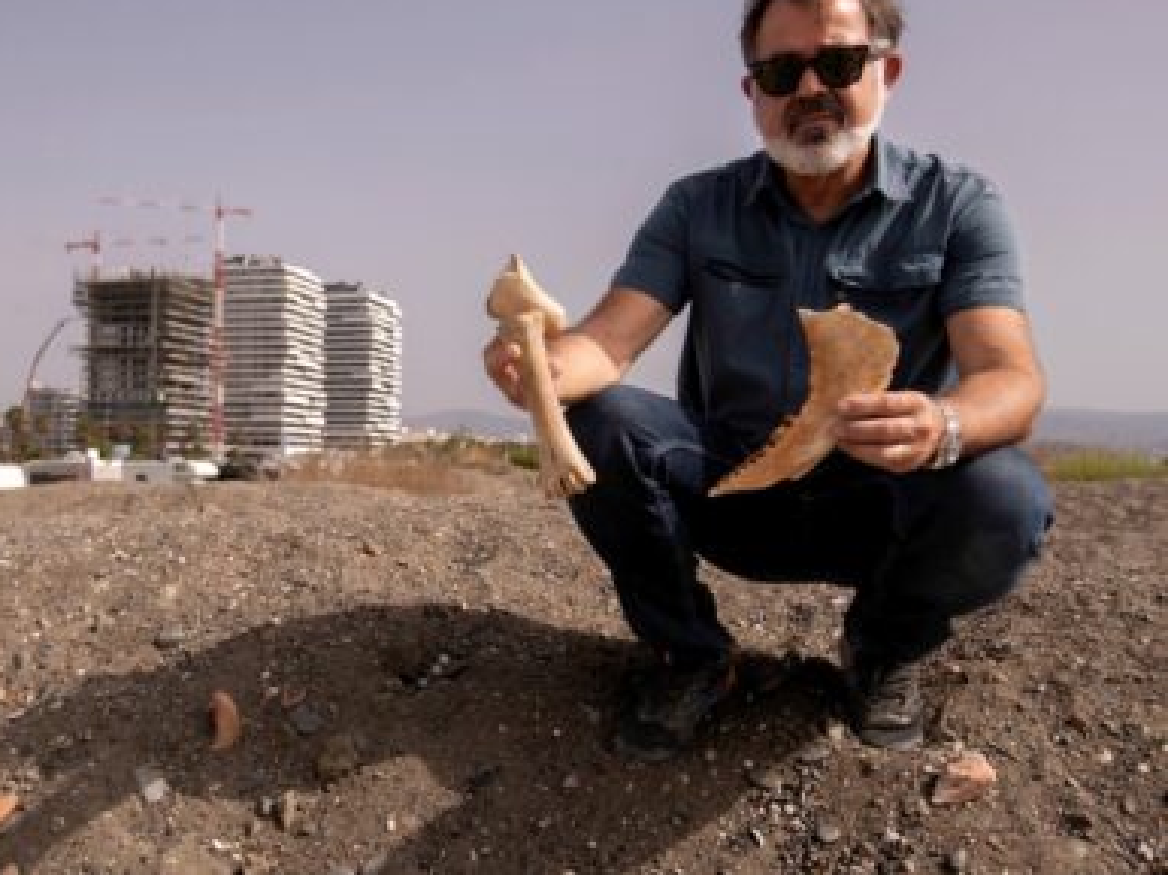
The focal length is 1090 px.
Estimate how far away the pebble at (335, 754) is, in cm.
245.7
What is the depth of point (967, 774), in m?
2.248
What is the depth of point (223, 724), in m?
2.594
